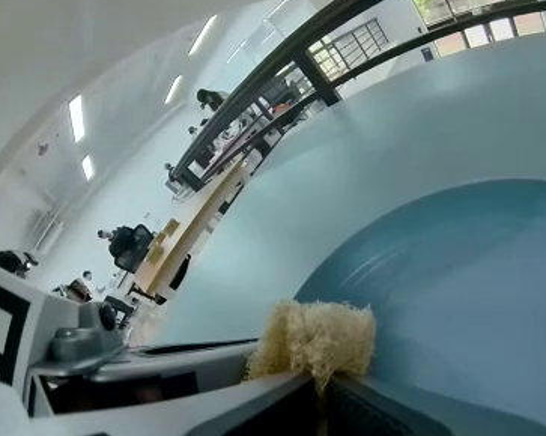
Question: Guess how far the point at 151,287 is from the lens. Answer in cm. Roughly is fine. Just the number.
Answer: 87

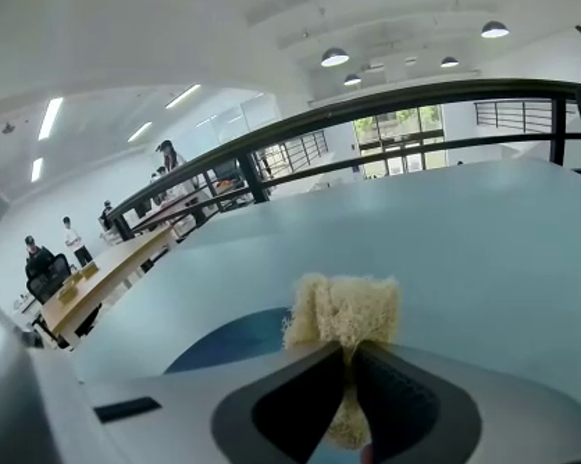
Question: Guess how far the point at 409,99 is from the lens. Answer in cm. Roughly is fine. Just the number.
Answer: 59

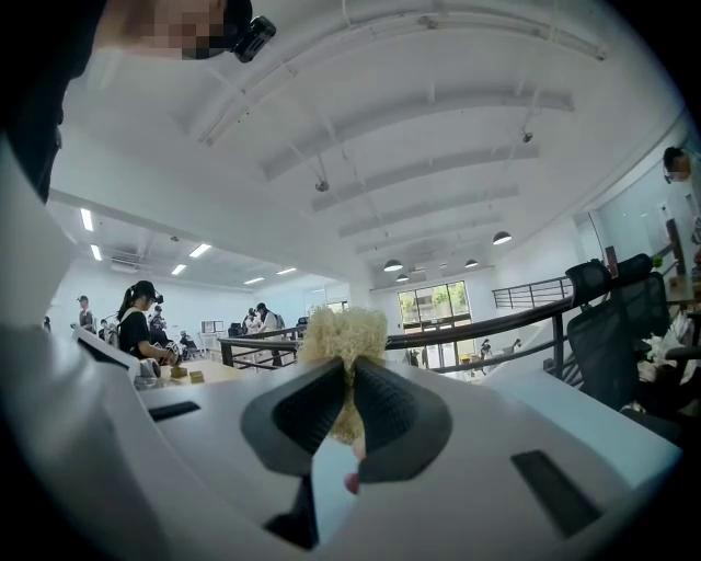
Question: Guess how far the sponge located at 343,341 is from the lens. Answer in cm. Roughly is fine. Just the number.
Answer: 10

